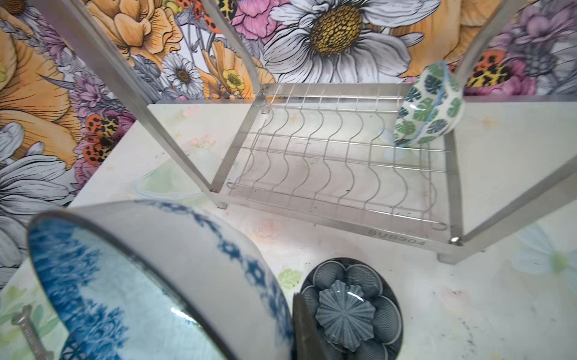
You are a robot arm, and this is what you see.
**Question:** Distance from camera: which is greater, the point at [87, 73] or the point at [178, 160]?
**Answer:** point at [87, 73]

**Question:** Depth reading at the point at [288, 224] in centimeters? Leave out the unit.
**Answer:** 36.3

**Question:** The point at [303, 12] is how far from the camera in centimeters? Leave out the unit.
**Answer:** 39.6

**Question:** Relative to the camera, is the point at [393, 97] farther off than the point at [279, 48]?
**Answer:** nope

